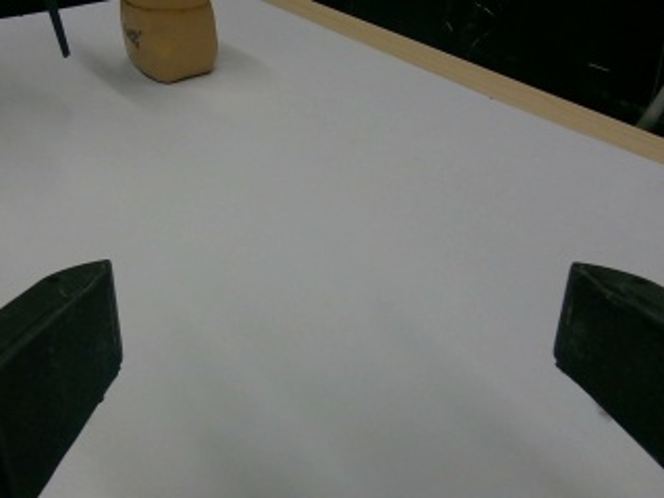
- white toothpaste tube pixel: not found
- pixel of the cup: x=169, y=36
